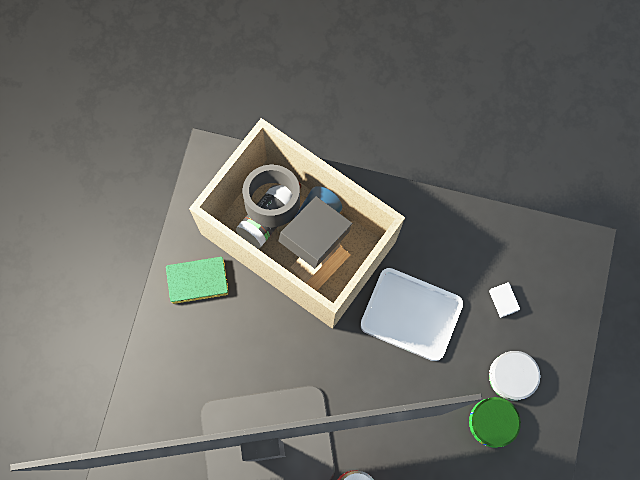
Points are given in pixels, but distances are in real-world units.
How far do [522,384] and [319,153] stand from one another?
1.210 meters

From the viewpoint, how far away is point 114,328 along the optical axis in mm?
2474

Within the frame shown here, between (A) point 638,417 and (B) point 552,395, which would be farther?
(A) point 638,417

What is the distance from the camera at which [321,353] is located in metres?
1.607

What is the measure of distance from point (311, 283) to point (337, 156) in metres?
1.098

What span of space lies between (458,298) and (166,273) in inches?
21.02

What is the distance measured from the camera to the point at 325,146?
2.609 m

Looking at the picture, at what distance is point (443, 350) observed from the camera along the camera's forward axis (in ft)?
5.232

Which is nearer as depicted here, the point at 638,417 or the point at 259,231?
the point at 259,231

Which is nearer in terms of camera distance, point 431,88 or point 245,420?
point 245,420

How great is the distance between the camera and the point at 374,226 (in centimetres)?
161.3

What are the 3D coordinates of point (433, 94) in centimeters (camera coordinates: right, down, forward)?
(33.6, -43.1, 265.3)

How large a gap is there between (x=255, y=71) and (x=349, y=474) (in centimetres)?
152.7

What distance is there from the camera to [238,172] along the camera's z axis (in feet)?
5.163

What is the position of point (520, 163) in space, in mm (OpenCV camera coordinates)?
(583, -222, 2603)

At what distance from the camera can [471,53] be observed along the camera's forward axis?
2.686 meters

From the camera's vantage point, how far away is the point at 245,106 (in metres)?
2.637
